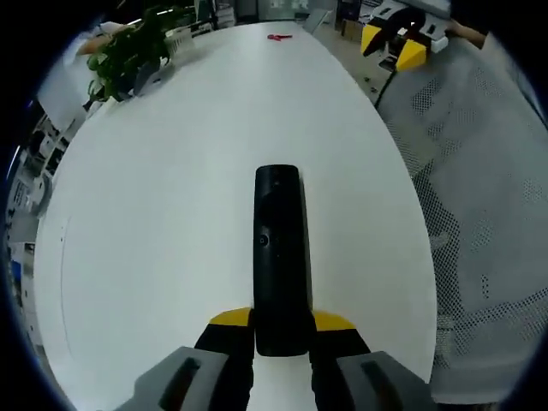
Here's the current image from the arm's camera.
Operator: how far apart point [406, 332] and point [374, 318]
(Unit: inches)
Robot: 1.7 inches
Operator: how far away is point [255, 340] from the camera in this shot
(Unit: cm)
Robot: 10.1 centimetres
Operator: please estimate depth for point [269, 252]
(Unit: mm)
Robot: 122 millimetres
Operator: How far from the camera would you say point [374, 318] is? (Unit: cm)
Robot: 12.1 centimetres
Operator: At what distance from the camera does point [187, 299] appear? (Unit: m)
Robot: 0.128 metres
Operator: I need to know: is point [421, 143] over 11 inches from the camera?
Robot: nope
